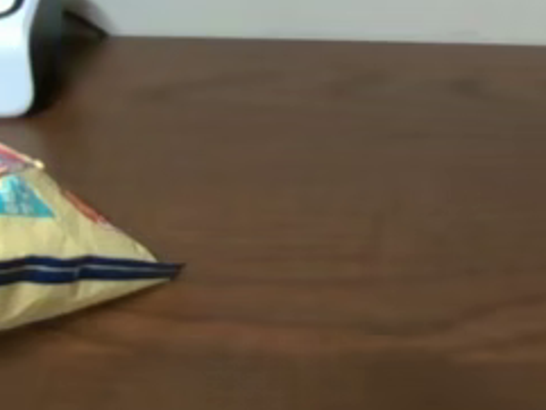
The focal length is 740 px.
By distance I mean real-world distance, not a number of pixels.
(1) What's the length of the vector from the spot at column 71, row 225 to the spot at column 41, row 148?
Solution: roughly 6.4 inches
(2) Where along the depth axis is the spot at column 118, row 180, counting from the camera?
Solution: roughly 17.6 inches
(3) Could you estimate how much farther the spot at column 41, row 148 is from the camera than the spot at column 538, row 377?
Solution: roughly 6.8 inches
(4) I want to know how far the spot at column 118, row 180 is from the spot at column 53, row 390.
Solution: roughly 6.2 inches
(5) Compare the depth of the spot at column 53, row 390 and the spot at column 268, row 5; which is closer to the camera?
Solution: the spot at column 53, row 390
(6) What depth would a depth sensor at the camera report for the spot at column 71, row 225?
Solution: roughly 13.2 inches
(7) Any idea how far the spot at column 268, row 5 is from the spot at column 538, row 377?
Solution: roughly 15.3 inches
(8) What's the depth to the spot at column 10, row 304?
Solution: roughly 12.8 inches
